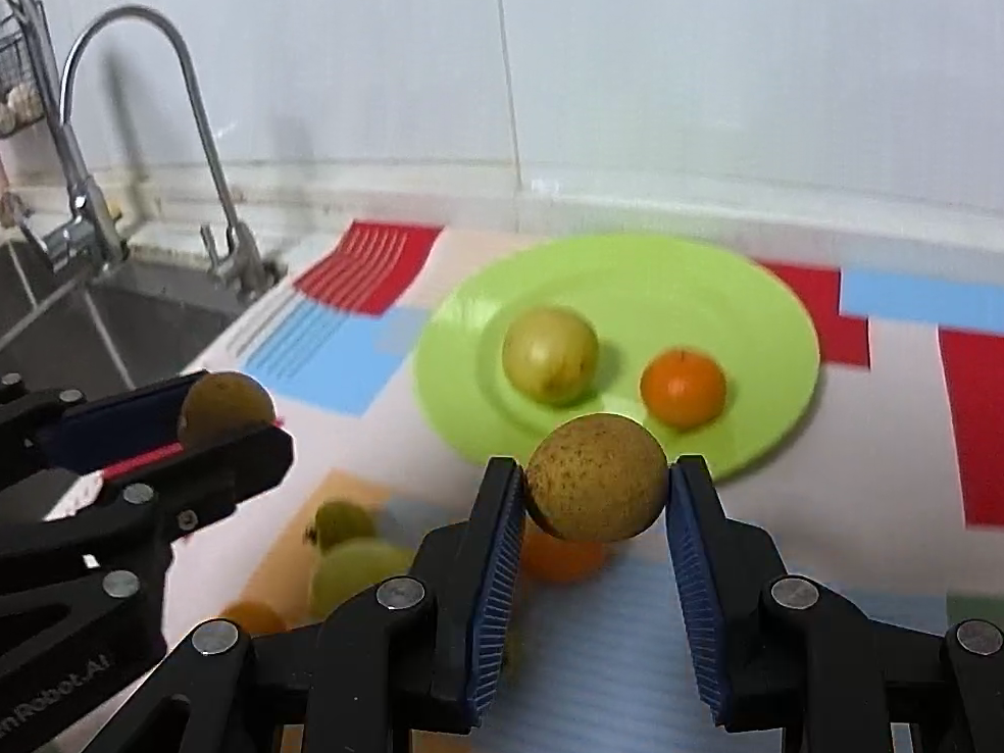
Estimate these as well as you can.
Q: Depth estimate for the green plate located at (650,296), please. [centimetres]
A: approximately 39.3 centimetres
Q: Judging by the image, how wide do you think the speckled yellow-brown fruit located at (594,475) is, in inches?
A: approximately 1.0 inches
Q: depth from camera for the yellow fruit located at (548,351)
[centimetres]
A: approximately 30.2 centimetres
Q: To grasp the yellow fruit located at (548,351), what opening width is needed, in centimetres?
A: approximately 4.7 centimetres
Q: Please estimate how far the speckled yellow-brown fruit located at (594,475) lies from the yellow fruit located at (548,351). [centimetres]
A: approximately 19.2 centimetres
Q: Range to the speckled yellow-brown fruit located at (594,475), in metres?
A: approximately 0.111 metres
